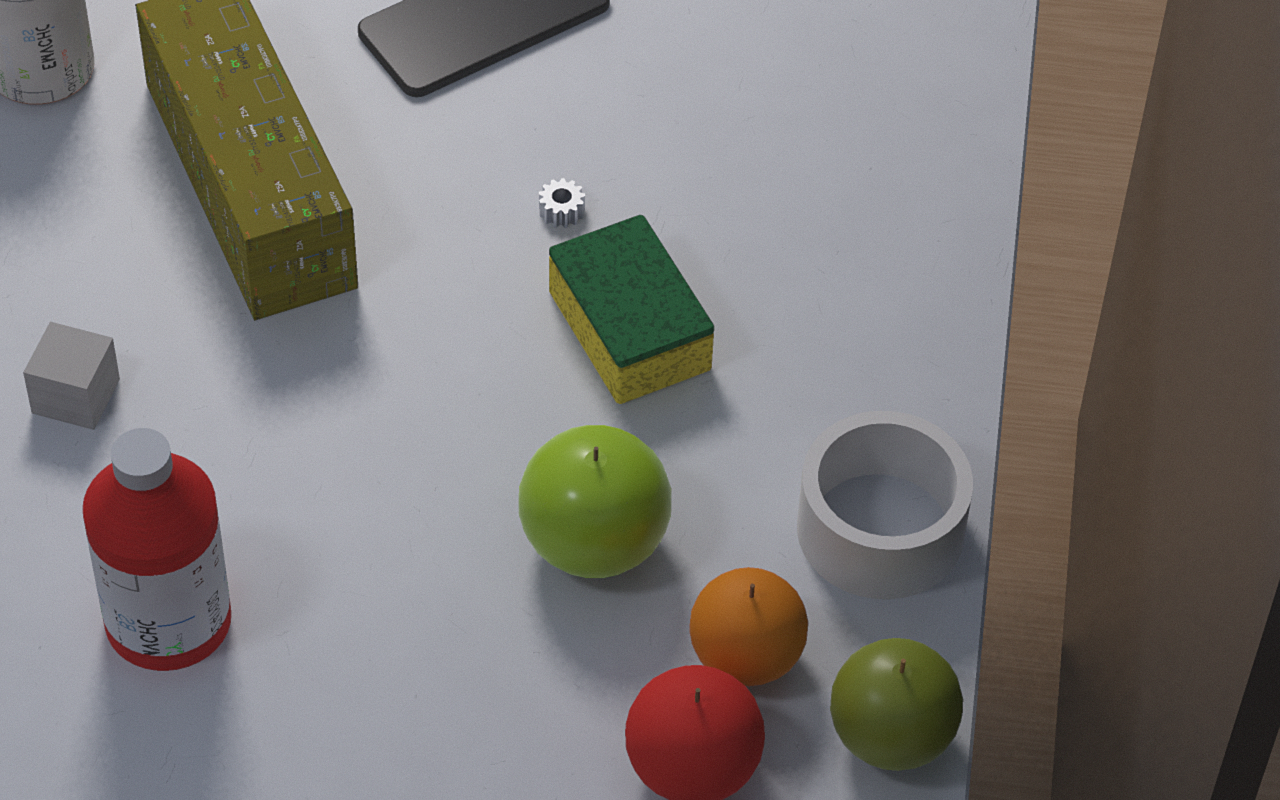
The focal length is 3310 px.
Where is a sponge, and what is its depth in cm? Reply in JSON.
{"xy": [631, 308], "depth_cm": 187.8}
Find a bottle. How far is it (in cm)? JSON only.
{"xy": [157, 554], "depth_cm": 168.9}
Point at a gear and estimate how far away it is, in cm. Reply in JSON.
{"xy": [561, 196], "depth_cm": 197.4}
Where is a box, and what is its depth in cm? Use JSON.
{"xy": [249, 152], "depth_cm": 190.0}
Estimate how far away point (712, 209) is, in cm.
197.8
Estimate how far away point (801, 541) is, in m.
1.826
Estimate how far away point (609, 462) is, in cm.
176.8
